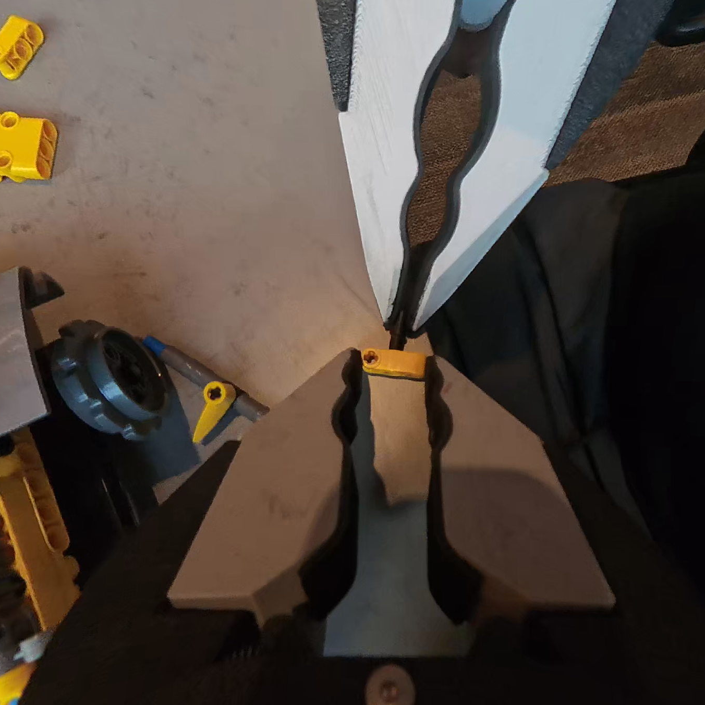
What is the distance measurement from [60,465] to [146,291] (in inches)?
2.75

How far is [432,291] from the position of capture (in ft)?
0.46

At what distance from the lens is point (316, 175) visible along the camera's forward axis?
177 millimetres

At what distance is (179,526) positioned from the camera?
0.07 m

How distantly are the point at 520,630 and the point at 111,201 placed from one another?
19.7cm

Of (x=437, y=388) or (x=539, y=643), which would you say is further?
(x=437, y=388)

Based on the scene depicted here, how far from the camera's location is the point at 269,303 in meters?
0.17

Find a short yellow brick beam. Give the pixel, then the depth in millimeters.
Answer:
[393, 363], 146 millimeters

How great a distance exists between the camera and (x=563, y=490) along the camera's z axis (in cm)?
7.5

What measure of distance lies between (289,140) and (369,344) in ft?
0.29

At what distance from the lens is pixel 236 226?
0.573 feet

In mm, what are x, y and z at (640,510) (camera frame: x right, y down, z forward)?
(158, 87, 205)

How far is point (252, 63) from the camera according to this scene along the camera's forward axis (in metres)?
0.19

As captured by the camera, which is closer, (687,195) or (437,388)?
(437,388)

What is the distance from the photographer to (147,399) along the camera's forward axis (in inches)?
5.68

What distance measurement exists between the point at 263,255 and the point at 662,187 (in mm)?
275

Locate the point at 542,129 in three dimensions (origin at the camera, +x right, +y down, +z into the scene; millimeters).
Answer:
(54, -61, 119)
